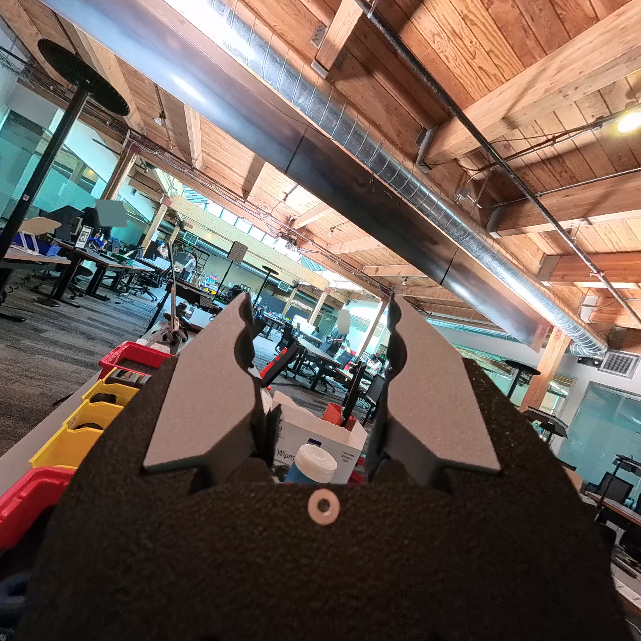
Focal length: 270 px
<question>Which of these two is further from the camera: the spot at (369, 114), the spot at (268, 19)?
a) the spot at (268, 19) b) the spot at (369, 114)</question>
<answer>b</answer>
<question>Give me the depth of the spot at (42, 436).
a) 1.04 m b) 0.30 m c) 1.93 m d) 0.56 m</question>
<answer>d</answer>
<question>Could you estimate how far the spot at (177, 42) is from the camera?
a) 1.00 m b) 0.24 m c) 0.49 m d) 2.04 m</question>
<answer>d</answer>
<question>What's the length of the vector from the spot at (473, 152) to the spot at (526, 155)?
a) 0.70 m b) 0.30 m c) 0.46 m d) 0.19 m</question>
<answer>c</answer>
